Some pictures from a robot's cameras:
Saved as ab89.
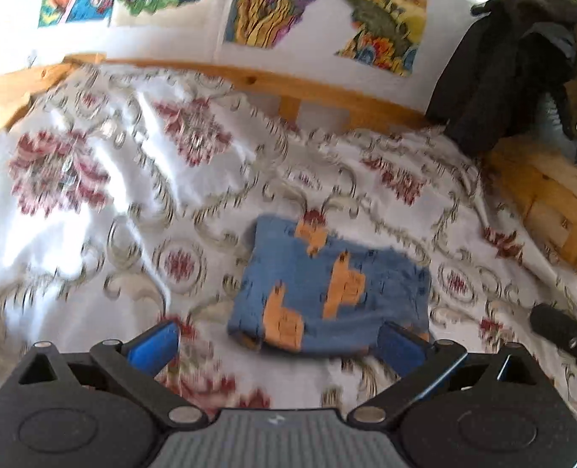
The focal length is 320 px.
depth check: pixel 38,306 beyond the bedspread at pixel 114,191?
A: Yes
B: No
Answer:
B
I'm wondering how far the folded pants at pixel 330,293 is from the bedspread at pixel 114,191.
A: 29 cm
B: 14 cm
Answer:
A
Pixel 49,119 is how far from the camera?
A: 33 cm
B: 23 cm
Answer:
A
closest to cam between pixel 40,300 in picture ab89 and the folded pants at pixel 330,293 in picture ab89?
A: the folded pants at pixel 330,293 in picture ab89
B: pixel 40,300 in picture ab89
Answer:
B
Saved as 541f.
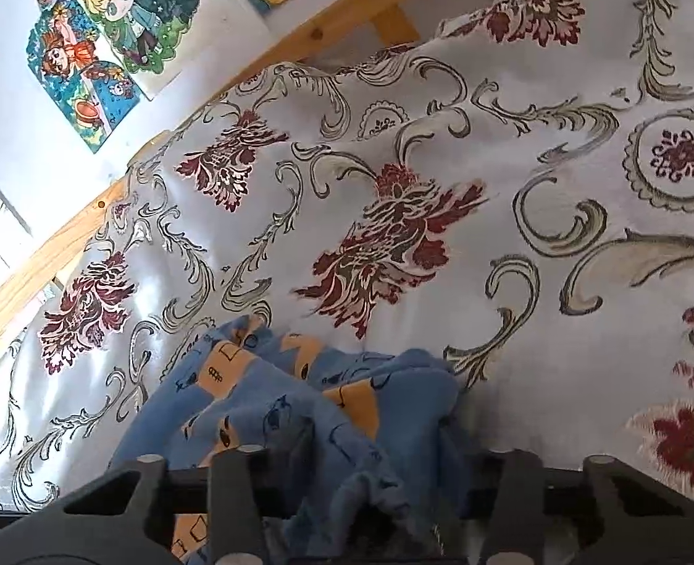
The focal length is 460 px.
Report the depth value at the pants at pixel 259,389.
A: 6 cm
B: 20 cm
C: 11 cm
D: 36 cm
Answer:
B
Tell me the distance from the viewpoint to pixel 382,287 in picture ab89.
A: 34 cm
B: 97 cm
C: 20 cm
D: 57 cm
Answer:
A
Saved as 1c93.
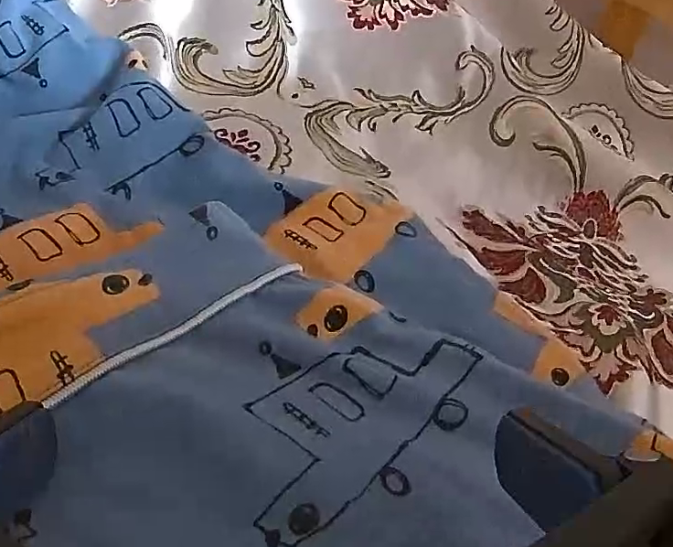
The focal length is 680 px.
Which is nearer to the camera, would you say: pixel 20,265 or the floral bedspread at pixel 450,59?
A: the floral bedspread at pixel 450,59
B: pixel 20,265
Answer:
B
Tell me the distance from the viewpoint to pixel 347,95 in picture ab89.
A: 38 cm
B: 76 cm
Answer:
B
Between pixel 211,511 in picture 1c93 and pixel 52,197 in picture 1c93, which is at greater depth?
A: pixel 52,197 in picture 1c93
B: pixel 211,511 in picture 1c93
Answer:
A
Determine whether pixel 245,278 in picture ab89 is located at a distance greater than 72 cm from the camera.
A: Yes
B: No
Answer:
B
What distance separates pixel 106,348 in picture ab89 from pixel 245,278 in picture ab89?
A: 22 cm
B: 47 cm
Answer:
A
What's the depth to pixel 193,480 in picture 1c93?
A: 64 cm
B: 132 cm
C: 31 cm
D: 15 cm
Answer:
D
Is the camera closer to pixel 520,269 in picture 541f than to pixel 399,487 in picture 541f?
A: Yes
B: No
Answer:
B
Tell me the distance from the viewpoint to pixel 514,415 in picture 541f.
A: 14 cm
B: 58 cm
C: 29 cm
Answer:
A
